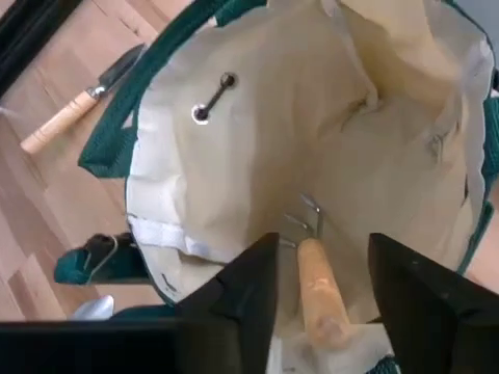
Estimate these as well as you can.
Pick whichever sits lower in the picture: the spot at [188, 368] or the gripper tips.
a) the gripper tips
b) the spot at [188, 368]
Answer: b) the spot at [188, 368]
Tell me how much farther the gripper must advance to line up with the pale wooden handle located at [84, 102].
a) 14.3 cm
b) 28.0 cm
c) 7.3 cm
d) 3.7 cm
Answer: b) 28.0 cm
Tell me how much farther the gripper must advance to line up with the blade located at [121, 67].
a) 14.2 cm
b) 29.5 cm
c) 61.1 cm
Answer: b) 29.5 cm
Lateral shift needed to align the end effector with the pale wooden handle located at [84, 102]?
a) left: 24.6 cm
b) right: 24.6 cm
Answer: a) left: 24.6 cm
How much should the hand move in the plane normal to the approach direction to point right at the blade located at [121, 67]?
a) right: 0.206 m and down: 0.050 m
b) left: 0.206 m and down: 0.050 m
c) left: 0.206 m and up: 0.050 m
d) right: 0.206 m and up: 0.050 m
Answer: c) left: 0.206 m and up: 0.050 m
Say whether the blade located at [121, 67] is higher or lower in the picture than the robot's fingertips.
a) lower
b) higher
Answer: b) higher
